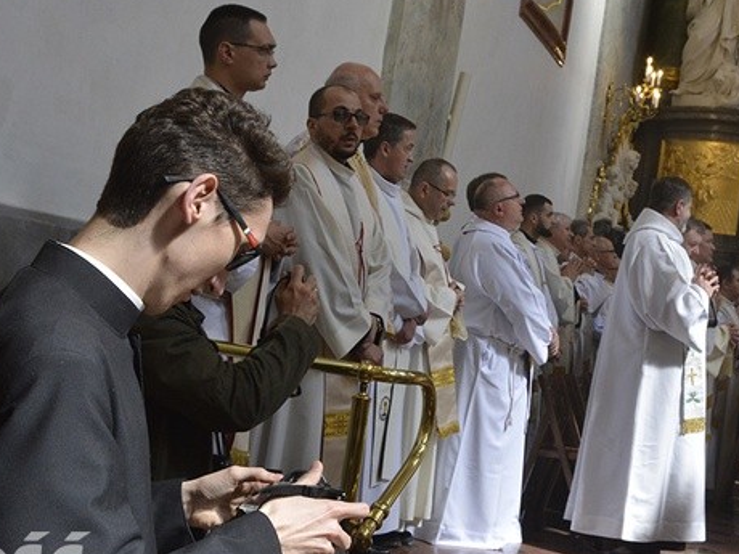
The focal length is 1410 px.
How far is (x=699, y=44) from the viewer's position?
56.0 ft

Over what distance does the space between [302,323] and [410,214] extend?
350cm

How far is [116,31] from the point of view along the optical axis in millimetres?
4588

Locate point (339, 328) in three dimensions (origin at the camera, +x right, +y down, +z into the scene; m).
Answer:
(-0.11, 0.19, 5.10)

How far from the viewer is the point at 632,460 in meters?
7.82

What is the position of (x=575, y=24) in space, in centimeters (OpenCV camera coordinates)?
(211, -258, 1440)

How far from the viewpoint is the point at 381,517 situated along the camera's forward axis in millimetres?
3390

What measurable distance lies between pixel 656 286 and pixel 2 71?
15.5ft

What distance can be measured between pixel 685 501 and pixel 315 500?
6241 mm

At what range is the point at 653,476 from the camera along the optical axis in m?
7.85

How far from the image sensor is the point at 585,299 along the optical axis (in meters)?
10.8

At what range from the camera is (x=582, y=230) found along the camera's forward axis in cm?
1195

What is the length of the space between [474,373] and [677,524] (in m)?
1.46

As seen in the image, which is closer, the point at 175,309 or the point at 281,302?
the point at 175,309

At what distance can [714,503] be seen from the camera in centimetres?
1169

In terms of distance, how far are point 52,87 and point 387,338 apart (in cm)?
237

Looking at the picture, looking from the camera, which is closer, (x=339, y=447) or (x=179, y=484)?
(x=179, y=484)

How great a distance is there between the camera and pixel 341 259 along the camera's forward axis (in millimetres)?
5131

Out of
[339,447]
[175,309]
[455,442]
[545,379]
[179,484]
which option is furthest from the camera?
[545,379]

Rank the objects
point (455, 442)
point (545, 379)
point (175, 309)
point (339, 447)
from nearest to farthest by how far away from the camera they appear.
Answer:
point (175, 309) < point (339, 447) < point (455, 442) < point (545, 379)

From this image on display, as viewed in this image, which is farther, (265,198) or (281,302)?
(281,302)

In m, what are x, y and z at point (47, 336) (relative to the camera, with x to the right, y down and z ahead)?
(-0.40, 0.07, 1.76)

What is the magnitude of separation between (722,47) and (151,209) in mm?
15891
